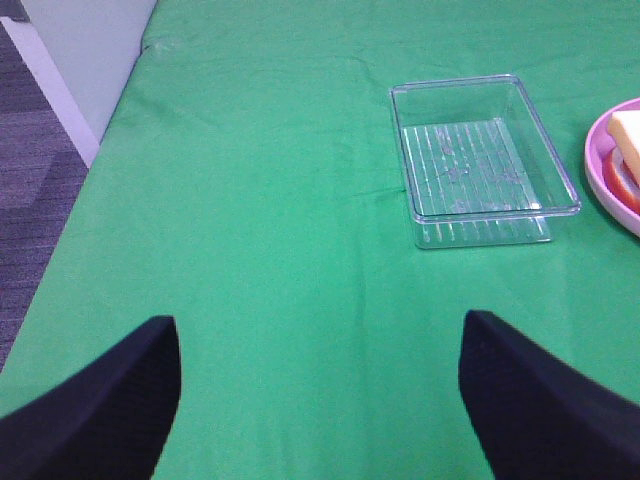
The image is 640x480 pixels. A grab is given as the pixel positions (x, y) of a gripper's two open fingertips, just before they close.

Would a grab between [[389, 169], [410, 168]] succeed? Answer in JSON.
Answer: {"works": true}

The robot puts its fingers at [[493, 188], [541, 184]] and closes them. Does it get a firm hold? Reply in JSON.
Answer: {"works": false, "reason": "too_narrow"}

